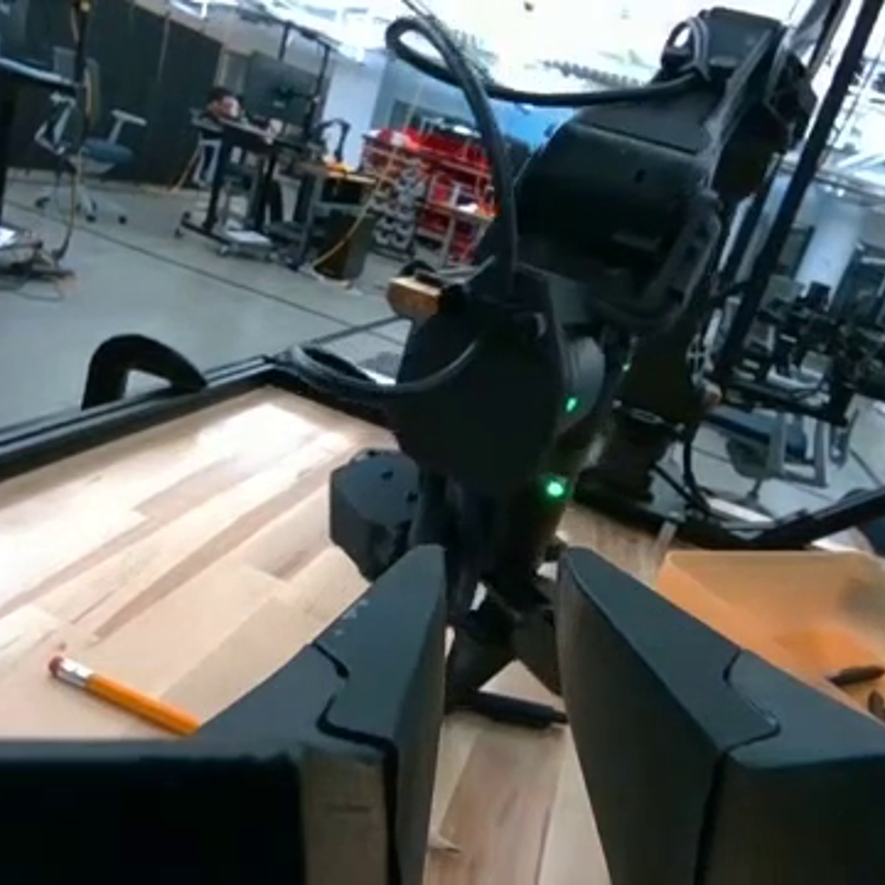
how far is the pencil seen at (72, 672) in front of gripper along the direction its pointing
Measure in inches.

8 inches.

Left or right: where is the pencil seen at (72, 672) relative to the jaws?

Left.

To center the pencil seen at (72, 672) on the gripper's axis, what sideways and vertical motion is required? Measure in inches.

7 inches to the left and 6 inches down.

